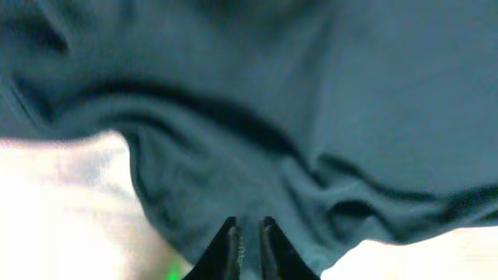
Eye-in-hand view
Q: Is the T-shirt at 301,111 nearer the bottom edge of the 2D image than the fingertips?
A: No.
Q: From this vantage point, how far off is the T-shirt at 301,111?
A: Looks like 21.6 centimeters.
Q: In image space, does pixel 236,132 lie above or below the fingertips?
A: Pixel 236,132 appears above the fingertips in the picture.
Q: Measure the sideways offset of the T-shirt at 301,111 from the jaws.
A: About 4.4 centimeters to the right, I think.
